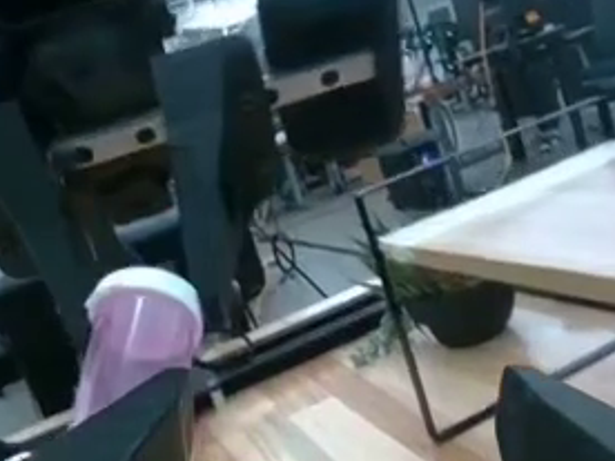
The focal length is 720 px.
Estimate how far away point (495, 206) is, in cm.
44.7
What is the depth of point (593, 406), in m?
0.089
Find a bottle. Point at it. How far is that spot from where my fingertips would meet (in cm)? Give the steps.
Where the fingertips would meet: pixel (350, 398), depth ~ 10.9 cm
Bottle: pixel (134, 341), depth ~ 15.6 cm
Forward = object depth - fingertip depth = 15.6 - 10.9 = 4.7 cm
Right of the fingertips ~ -4.2 cm
Down from the fingertips ~ -0.4 cm
Straight-line distance = sqrt(forward**2 + right**2 + down**2) = sqrt(4.7**2 + (-4.2)**2 + (-0.4)**2) = 6.3 cm
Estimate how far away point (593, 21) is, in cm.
506.6
